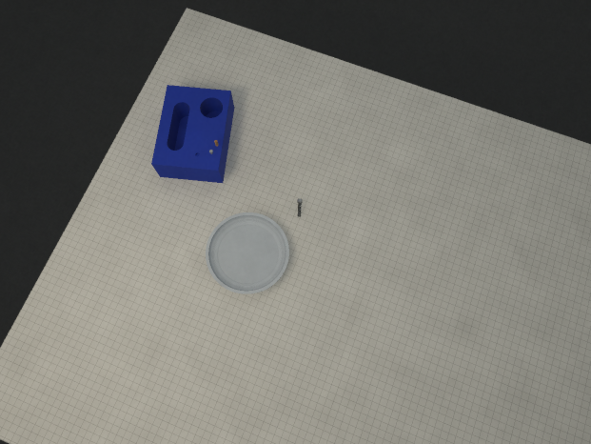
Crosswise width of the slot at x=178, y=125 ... 2.7 centimeters
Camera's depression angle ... 73°
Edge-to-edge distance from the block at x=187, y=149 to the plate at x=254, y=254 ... 6.6 centimeters
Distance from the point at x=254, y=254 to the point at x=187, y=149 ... 20.4 centimeters
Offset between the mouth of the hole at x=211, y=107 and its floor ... 4.4 centimeters
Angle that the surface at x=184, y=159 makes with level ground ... 0°
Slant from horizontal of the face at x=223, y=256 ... 1°
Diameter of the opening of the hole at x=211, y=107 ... 3.8 centimeters
